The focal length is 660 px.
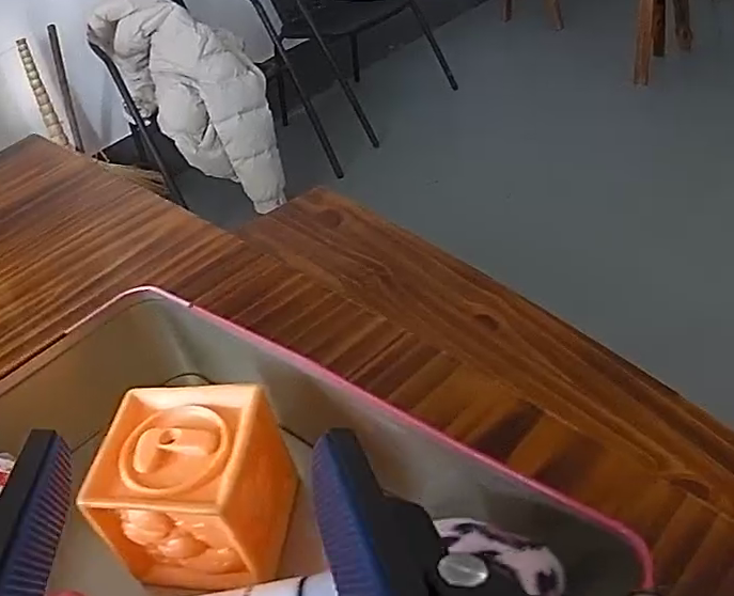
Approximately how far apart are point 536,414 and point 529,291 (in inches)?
49.63

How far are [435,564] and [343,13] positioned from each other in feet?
7.912

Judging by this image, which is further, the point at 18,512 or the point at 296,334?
the point at 296,334

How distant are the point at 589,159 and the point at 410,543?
76.16 inches

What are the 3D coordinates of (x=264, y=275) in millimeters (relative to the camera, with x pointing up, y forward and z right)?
(13, 379, -59)

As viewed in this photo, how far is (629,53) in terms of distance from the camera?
2403 millimetres

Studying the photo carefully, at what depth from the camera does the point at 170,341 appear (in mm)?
296

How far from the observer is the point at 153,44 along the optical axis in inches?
67.93

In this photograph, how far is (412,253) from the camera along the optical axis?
2.991ft

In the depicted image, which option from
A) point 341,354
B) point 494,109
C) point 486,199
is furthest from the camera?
point 494,109

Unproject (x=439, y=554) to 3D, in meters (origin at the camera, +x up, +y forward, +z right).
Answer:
(-0.035, 0.086, 0.011)

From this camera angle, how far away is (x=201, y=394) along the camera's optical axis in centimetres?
22.0

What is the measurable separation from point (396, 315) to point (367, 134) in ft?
5.245

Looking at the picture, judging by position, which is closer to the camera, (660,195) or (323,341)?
(323,341)

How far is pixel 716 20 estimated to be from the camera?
2.540m

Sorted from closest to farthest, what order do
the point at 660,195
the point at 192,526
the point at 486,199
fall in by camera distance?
the point at 192,526 < the point at 660,195 < the point at 486,199

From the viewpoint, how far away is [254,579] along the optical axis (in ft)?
0.672

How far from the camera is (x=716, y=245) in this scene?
1.447 m

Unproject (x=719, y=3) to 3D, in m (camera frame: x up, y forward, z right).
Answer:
(1.378, 2.713, 1.866)

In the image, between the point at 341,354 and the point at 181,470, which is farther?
the point at 341,354

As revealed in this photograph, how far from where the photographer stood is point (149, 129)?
191.0cm

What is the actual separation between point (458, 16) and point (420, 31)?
342mm

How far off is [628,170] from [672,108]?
45.6 cm
